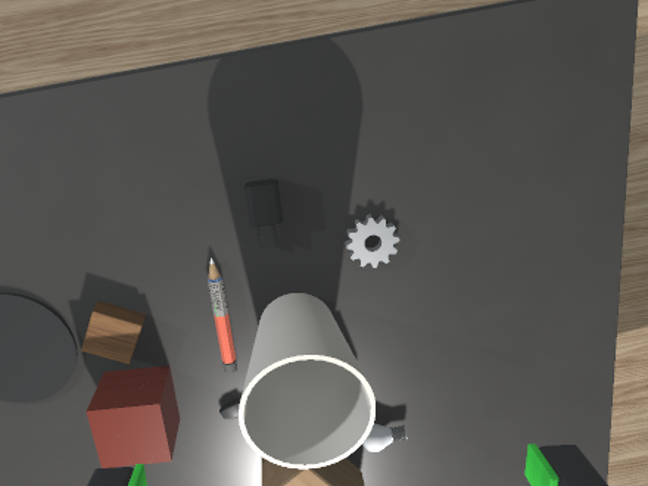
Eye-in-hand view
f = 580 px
Input: Not the pixel distance, the real one: how far is the bulb near [383, 436] from the block near [114, 332]?
(1) 39.4 inches
(2) 8.7 inches
(3) 18.5 inches
(4) 83.9 inches
Output: (2) 8.7 inches
Input: does the cube near [134, 417] sit further than 9 inches away from the lens
(1) Yes
(2) No
Output: (1) Yes
Input: distance from camera to the surface at [393, 399]?
(1) 36.3 inches
(2) 18.2 inches
Output: (2) 18.2 inches
Input: In this picture, how far from the camera is the pencil near [221, 318]?
(1) 22.8 inches
(2) 16.2 inches
Output: (2) 16.2 inches
Input: What is the distance between the camera and the gear near [376, 251]?
(1) 16.0 inches
(2) 5.1 inches
(3) 2.9 inches
(4) 9.0 inches
Output: (1) 16.0 inches
Input: Estimate depth: the block near [114, 332].
(1) 28.4 inches
(2) 15.6 inches
Output: (2) 15.6 inches
Input: What's the camera's distance to the surface at [315, 386]?
(1) 11.2 inches
(2) 15.8 inches
(3) 5.6 inches
(4) 7.9 inches
Output: (2) 15.8 inches
Input: Give me the depth of the cup near [305, 392].
(1) 15.7 inches
(2) 9.9 inches
Output: (1) 15.7 inches
